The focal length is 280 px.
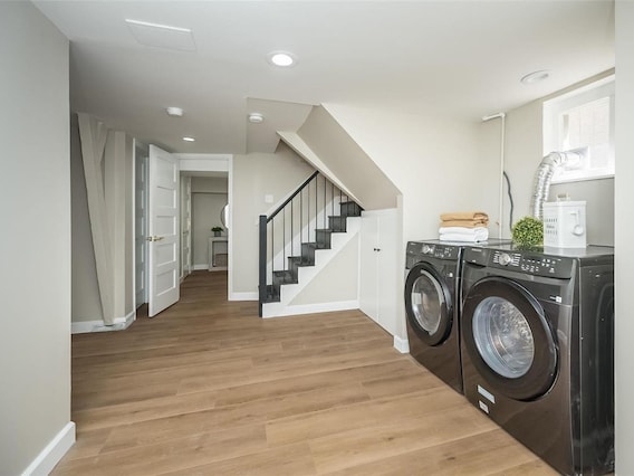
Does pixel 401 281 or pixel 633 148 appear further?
pixel 401 281

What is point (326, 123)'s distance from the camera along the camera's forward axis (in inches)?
94.3

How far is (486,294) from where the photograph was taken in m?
1.47

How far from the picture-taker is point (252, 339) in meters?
2.67

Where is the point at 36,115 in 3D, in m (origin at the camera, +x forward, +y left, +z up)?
(1.21, 1.15, 0.50)

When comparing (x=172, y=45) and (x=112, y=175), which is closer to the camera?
(x=172, y=45)

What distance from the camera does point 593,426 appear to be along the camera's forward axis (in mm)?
1137

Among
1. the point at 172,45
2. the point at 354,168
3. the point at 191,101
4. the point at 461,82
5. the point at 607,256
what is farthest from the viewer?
the point at 354,168

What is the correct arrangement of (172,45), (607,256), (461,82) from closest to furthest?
(607,256) → (172,45) → (461,82)

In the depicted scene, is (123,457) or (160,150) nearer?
(123,457)

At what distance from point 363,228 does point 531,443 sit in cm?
236

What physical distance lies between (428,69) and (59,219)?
6.86ft

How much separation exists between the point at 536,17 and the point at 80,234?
3.71 m

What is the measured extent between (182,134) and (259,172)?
1.19 meters

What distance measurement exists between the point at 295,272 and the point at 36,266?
2.47m

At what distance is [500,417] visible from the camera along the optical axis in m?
1.43

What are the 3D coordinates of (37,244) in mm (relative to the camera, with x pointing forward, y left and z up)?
(1226, 1164, -25)

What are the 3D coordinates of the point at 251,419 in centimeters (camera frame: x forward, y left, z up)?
(157, 36, -100)

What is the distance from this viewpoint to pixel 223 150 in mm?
3738

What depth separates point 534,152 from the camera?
2.04m

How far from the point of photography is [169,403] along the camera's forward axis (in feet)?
5.66

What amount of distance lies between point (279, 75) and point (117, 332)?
2.83 metres

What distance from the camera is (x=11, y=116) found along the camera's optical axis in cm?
109
